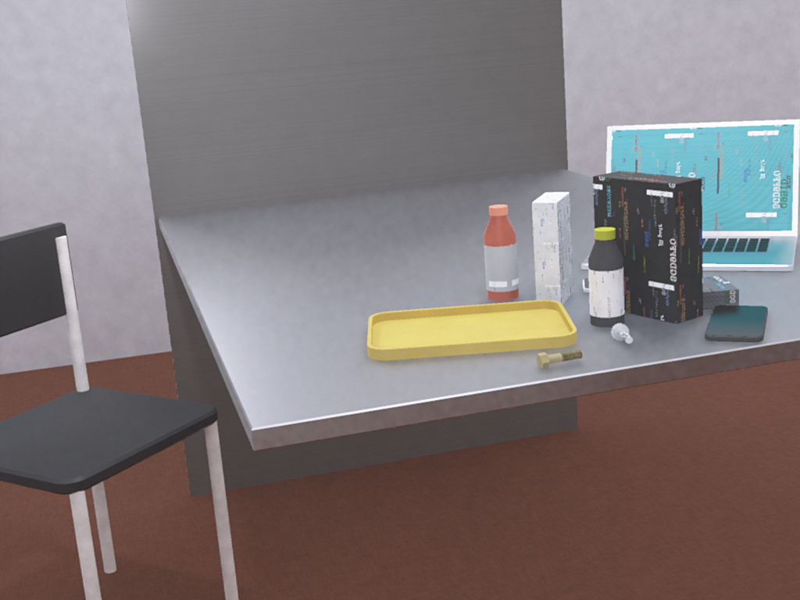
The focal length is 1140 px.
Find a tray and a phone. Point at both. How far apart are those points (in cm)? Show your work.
Tray: at (469, 330), depth: about 169.3 cm
Phone: at (737, 323), depth: about 160.4 cm
Gap across the image: about 37.1 cm
Depth gap = 169.3 - 160.4 = 8.9 cm
Total distance = sqrt(gap across the image^2 + depth gap^2) = sqrt(37.1^2 + 8.9^2) = 38.2 cm
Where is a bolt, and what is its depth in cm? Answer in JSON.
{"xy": [557, 358], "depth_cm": 150.3}
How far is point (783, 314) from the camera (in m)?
1.660
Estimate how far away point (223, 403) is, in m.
3.096
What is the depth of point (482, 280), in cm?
200.4
